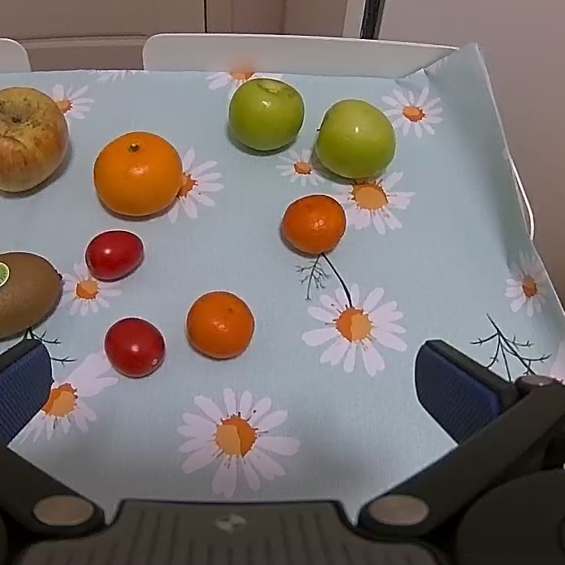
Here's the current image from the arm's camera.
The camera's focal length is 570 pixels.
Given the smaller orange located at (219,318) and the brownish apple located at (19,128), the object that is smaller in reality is the smaller orange.
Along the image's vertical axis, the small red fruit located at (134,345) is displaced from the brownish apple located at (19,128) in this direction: down.
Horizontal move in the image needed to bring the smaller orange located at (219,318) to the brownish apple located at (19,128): left.
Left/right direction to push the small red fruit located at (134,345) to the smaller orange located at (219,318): right.
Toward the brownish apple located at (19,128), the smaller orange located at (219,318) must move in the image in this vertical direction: up.
